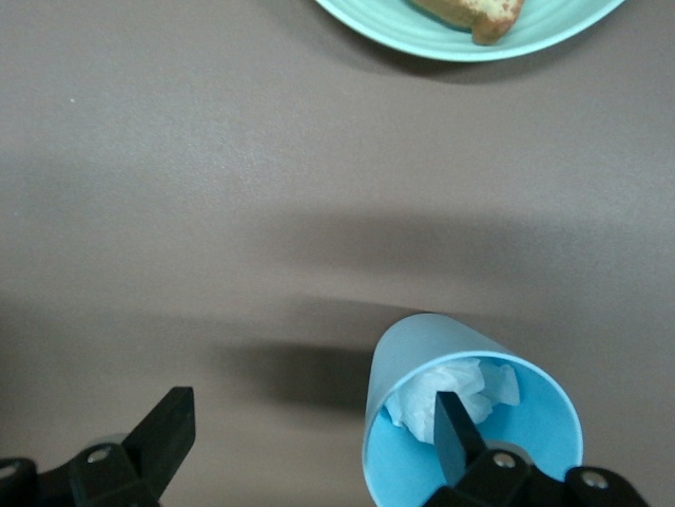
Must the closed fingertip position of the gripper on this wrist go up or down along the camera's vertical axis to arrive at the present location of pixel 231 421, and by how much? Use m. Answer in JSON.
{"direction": "down", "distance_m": 0.030}

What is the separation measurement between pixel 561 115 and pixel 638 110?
39 mm

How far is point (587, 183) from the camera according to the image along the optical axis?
0.209 meters

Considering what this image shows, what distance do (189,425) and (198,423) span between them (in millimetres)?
92

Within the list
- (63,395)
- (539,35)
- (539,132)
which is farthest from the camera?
(63,395)

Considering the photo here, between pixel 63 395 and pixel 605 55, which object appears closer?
pixel 605 55

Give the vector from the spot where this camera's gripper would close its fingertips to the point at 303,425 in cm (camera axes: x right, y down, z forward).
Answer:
(-1.1, 3.1, 6.4)

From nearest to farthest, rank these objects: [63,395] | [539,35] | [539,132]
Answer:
[539,35], [539,132], [63,395]

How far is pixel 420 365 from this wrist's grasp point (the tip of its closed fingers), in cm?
5.1

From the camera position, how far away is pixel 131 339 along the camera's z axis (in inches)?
8.70

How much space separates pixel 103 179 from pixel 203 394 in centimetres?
12.6

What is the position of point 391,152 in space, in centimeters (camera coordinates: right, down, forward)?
(2.6, -5.3, 20.7)

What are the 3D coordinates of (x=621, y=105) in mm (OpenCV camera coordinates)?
(141, -77, 204)

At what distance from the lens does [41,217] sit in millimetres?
211

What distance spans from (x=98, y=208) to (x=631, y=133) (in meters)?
0.276

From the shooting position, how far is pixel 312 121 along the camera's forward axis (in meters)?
0.204

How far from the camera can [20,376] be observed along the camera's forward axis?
224 mm

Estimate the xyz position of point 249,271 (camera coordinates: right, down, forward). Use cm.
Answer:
(-4.8, 0.7, 21.6)

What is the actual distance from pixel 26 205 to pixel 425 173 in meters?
0.207

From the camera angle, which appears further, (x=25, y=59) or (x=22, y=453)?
(x=22, y=453)

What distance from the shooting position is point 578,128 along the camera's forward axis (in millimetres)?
205

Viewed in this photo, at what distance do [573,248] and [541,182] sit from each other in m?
0.040

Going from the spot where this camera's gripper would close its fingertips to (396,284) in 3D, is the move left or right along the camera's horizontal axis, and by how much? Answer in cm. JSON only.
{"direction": "right", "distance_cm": 4.0}

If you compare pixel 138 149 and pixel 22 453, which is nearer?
pixel 138 149

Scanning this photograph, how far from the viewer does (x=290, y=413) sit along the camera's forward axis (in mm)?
228

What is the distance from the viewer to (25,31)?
198 millimetres

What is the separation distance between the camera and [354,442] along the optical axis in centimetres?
23.0
